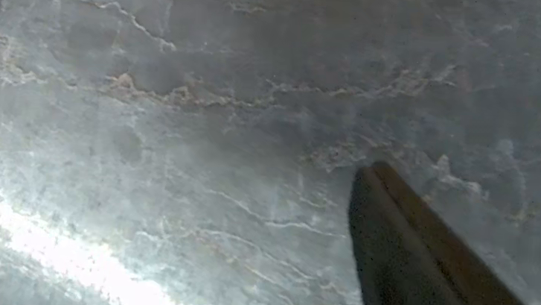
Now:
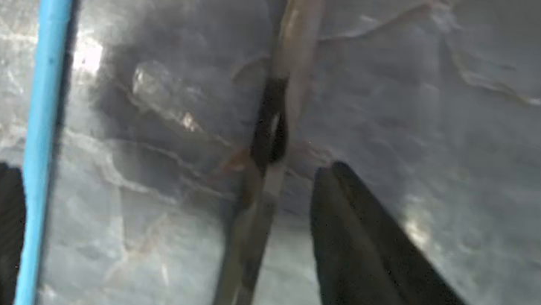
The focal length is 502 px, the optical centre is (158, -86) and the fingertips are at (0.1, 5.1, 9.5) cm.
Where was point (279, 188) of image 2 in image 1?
out of view
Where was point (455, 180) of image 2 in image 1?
[65, 49]
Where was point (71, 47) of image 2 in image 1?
out of view
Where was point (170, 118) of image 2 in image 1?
out of view
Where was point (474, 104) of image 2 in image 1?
[76, 9]
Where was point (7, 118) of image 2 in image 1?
out of view
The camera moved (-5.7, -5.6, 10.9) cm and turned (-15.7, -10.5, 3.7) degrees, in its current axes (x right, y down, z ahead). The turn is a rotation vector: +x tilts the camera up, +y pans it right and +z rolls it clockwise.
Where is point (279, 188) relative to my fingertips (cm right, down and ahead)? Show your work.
Match in image 1: out of view, so can't triangulate
Depth by eye ~ 10.6 cm
Right of the camera ~ 2.6 cm
Down from the camera ~ 5.4 cm
Offset = (right, down, depth) - fingertips = (2.6, 5.4, 10.6) - (0.1, 5.1, 9.5) = (2.5, 0.3, 1.1) cm
If I closed now, would that point be between the fingertips? maybe
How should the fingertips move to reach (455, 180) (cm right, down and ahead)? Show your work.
Match in image 1: (65, 49)
Lens distortion: small
Corrected for the turn = (65, 49) rotated by (15.7, 10.5, -3.7) degrees = (164, -90)
Disparity in x = 164 - 455 = -291 px
Pixels from centre = 164 - 158 = 6 px
Depth = (focal length * move right - pixels from centre * move ahead) / disparity = (502 * (-5.7) - 6 * 10.9) / (-291) = (-2861.4 - 65.4) / (-291) = -2926.8 / (-291) = 10.1 cm
Right of the camera ~ 6.0 cm
Down from the camera ~ 5.0 cm
Offset = (right, down, depth) - fingertips = (6.0, 5.0, 10.1) - (0.1, 5.1, 9.5) = (5.9, -0.1, 0.6) cm
If I closed now, would that point be between the fingertips? no
